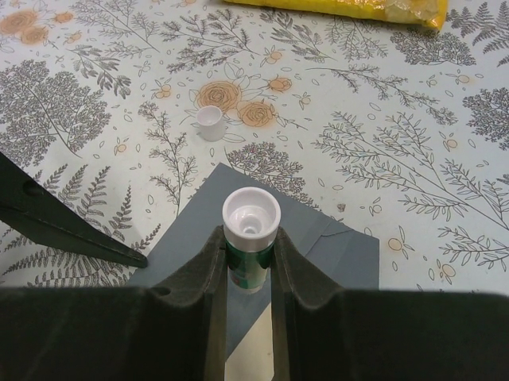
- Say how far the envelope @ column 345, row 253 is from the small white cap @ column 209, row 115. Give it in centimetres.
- 14.3 cm
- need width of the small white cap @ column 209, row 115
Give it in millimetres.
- 18 mm
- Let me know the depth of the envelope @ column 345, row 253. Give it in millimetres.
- 201 mm
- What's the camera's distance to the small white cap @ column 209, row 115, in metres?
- 0.243 m
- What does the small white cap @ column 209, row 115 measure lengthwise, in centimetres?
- 2.7 cm
